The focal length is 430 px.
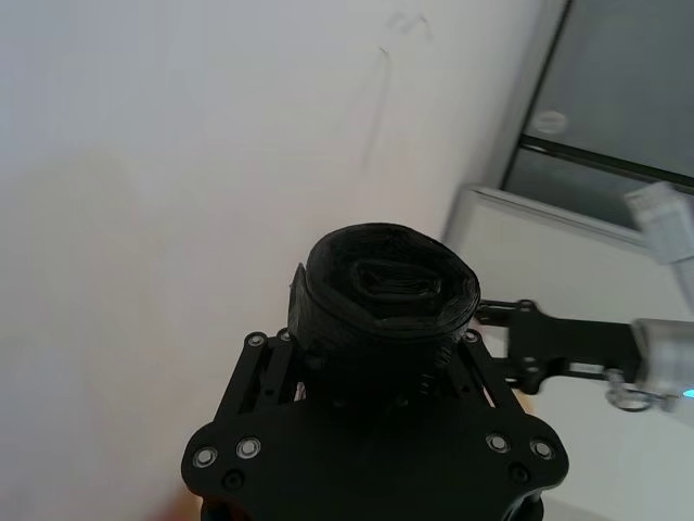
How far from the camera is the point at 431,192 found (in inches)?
25.53

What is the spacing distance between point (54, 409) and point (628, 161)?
37.71 inches

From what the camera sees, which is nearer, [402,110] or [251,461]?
[251,461]

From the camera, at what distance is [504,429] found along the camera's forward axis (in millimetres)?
110

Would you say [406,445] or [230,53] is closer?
[406,445]

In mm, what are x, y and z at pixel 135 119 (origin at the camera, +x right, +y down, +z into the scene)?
(-98, -66, 197)

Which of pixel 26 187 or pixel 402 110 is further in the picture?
pixel 402 110

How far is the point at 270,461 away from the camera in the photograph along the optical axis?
0.339ft

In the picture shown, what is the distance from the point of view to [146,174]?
21.2 centimetres

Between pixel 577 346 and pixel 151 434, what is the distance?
316mm

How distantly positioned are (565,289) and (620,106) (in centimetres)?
37.1

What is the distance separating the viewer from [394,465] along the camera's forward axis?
0.100m

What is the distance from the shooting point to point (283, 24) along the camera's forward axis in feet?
0.857

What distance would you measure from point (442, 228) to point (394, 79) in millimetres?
429

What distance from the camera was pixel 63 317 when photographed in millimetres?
194

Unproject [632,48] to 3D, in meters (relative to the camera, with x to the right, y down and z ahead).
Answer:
(0.525, -0.392, 0.774)

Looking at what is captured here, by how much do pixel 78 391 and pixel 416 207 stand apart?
48.9 cm

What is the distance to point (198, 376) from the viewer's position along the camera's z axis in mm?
310

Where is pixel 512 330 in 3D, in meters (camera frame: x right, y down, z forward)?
(0.133, 0.055, 0.341)

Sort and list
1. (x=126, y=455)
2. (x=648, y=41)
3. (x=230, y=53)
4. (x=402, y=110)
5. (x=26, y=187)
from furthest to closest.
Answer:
1. (x=648, y=41)
2. (x=402, y=110)
3. (x=126, y=455)
4. (x=230, y=53)
5. (x=26, y=187)

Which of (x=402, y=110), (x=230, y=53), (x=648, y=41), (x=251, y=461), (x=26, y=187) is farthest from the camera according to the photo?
(x=648, y=41)

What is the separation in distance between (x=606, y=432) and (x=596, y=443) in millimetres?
26

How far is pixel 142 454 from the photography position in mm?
283
